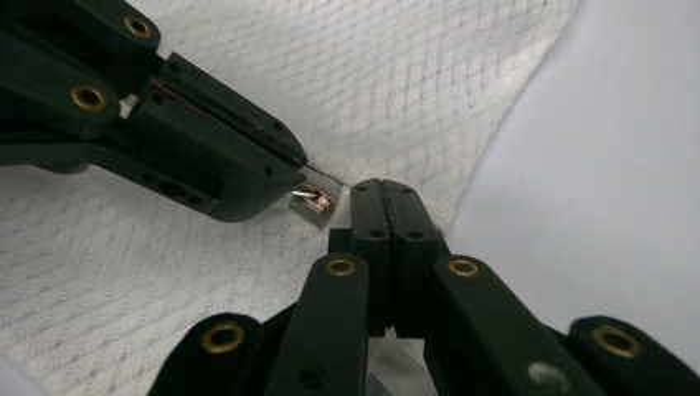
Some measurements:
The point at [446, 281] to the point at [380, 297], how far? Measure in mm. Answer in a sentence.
A straight line from the point at [446, 281] to the point at [380, 297] would be 17 mm long.

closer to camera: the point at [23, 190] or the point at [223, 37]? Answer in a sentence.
Weighing the point at [23, 190] against the point at [223, 37] for camera distance, the nearer is the point at [23, 190].

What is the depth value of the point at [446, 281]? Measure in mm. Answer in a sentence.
In camera coordinates, the point at [446, 281] has a depth of 64 mm.

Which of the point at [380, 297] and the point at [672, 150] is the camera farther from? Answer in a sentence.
Comparing the point at [672, 150] and the point at [380, 297], the more distant object is the point at [672, 150].

